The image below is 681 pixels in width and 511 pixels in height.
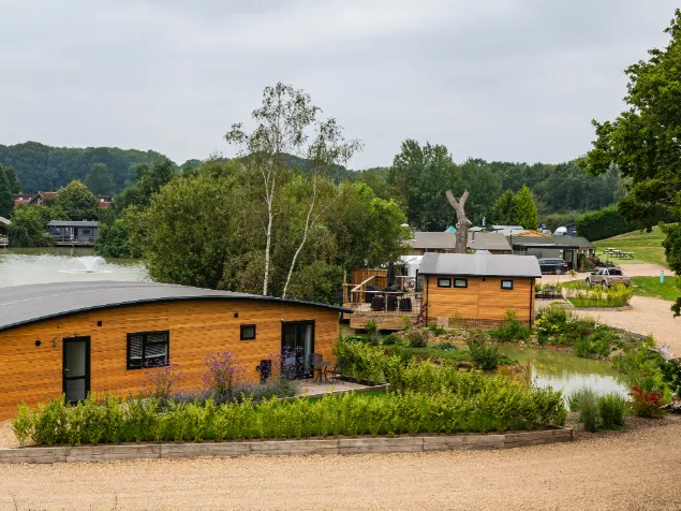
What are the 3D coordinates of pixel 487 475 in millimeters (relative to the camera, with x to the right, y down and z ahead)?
(2254, 3379, 12624)

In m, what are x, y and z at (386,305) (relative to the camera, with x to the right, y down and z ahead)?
(1.85, 2.03, 33.27)

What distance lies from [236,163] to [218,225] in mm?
2905

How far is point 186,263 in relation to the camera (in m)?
35.6

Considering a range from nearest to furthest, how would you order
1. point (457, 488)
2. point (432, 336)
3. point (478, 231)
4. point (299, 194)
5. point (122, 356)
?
point (457, 488)
point (122, 356)
point (432, 336)
point (299, 194)
point (478, 231)

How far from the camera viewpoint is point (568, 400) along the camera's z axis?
753 inches

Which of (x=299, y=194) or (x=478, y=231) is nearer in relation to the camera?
(x=299, y=194)

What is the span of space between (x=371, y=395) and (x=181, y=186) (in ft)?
73.0

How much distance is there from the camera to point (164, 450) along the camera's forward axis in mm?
12851

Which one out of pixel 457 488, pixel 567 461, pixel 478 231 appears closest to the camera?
pixel 457 488

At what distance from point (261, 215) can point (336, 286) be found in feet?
15.2

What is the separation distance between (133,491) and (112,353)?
20.1 ft

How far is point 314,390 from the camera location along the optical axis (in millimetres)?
18619

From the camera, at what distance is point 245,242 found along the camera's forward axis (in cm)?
3491

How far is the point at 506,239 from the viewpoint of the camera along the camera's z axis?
59.3 metres

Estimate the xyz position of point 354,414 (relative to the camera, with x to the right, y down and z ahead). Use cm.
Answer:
(24, 281, 1433)

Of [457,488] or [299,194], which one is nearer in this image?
[457,488]

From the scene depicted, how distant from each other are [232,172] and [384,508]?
29628 mm

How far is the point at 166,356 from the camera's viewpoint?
57.4 ft

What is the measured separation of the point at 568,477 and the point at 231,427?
5.45 meters

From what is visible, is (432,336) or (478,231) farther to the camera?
(478,231)

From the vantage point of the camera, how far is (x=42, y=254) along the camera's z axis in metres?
77.3

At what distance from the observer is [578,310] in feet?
122
